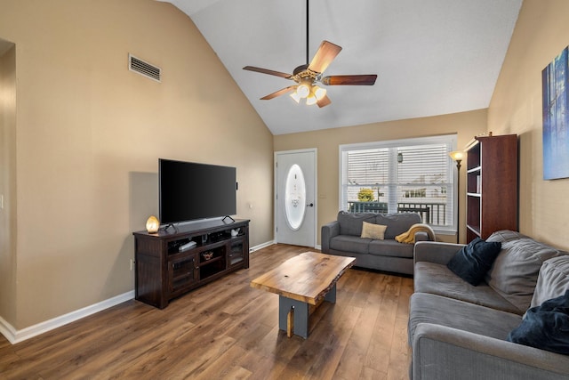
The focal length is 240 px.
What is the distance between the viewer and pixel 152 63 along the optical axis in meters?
3.04

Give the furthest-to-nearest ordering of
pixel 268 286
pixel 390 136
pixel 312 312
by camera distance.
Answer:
pixel 390 136 > pixel 312 312 > pixel 268 286

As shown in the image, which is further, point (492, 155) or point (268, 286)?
point (492, 155)

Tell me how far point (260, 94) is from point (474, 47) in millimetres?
3223

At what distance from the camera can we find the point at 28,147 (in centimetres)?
206

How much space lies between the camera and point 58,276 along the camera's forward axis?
7.36 feet

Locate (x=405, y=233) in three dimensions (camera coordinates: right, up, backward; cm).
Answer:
(181, -65, -357)

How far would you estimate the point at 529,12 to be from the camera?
2.38 m

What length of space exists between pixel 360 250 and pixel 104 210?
11.1 feet

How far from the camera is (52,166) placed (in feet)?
7.23

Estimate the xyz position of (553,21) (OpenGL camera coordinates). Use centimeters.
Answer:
(220, 137, -195)

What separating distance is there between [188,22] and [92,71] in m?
1.73

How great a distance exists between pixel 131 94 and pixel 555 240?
4.35 m

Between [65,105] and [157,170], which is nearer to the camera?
[65,105]

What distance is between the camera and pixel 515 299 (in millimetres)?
1688

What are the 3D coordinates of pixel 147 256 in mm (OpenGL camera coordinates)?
(-1549, -752, -2697)

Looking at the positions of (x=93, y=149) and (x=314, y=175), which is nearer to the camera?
(x=93, y=149)

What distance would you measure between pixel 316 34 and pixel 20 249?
3915mm

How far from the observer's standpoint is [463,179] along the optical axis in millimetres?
3861

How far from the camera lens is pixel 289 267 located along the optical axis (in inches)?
98.4

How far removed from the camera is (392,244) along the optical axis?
3512 millimetres

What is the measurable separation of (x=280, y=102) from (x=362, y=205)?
2.57 meters

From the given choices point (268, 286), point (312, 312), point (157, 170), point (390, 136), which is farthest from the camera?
point (390, 136)
